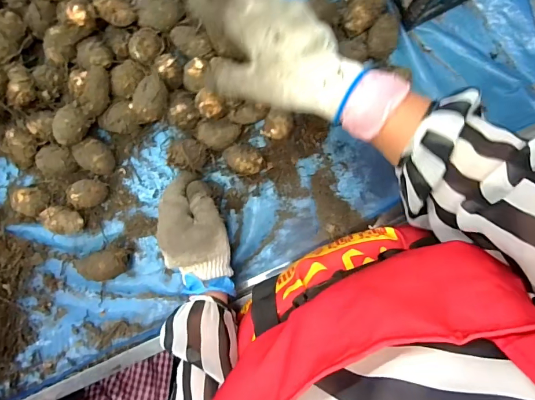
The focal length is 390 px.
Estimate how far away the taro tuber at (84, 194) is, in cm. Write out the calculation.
Opposite edges: (66, 194), (107, 194)
Physical size ≈ 5.2 cm
Size in the image = 107 - 66 = 41 px
Distance from the camera = focal length * physical size / size in the image = 390 * 5.2 / 41 = 49.5 cm
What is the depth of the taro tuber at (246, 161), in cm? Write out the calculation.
Opposite edges: (224, 159), (264, 159)
Physical size ≈ 4.8 cm
Size in the image = 264 - 224 = 40 px
Distance from the camera = focal length * physical size / size in the image = 390 * 4.8 / 40 = 46.8 cm
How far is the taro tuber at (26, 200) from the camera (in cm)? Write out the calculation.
Opposite edges: (10, 202), (47, 202)
Physical size ≈ 4.6 cm
Size in the image = 47 - 10 = 37 px
Distance from the camera = focal length * physical size / size in the image = 390 * 4.6 / 37 = 48.5 cm
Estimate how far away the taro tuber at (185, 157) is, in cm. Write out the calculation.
Opposite edges: (167, 155), (207, 155)
Physical size ≈ 4.9 cm
Size in the image = 207 - 167 = 40 px
Distance from the camera = focal length * physical size / size in the image = 390 * 4.9 / 40 = 47.8 cm
